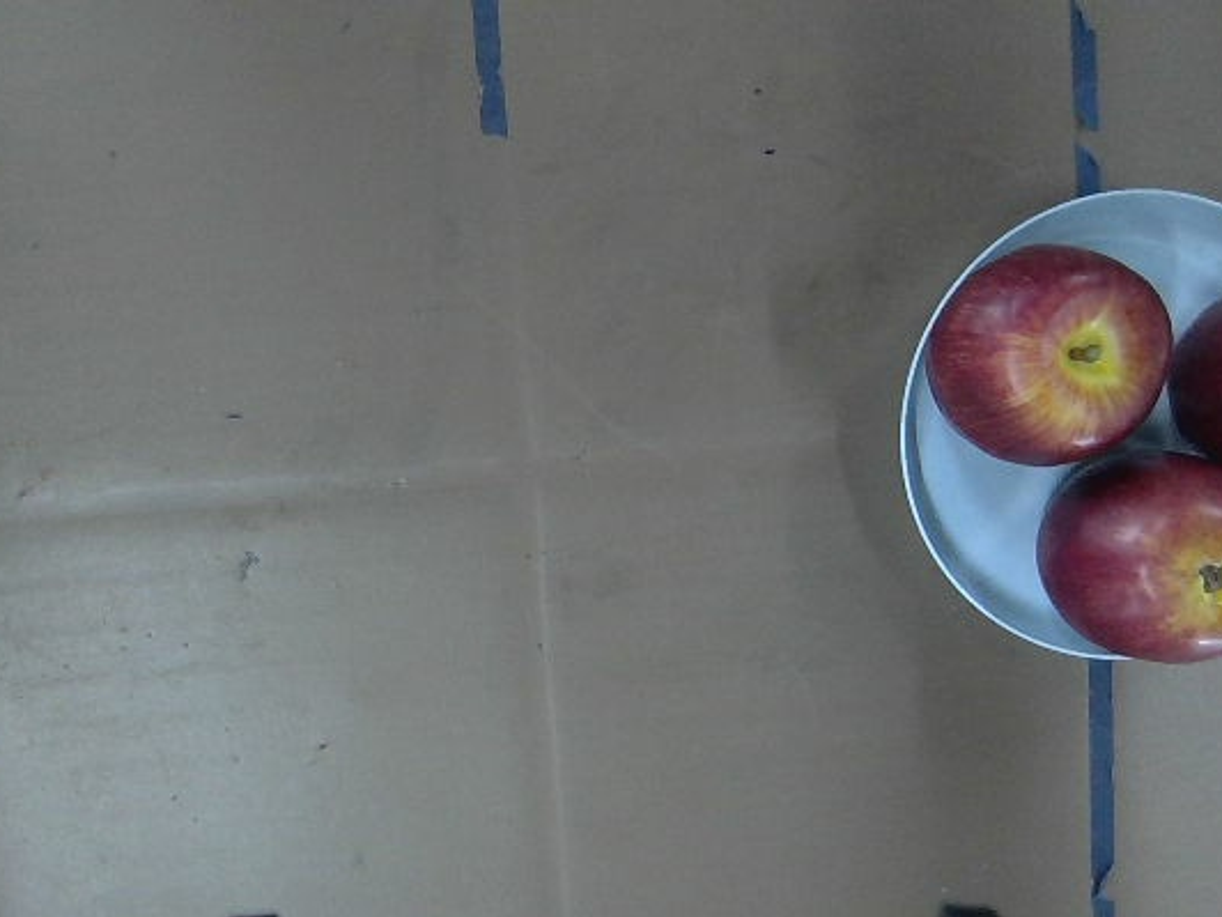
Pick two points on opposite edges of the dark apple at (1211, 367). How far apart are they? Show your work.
Physical span ≈ 5.5 cm
Endpoints: (1211, 306), (1211, 456)
Span in pixels = 456 - 306 = 150 px
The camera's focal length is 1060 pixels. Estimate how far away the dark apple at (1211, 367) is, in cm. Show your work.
Depth = focal length · physical span / span in pixels = 1060 · 5.5 / 150 = 38.9 cm
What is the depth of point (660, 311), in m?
0.426
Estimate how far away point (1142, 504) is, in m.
0.371
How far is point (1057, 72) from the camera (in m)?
0.417
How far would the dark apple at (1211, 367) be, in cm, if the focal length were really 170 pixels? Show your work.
Depth = focal length · physical span / span in pixels = 170 · 5.5 / 150 = 6.2 cm
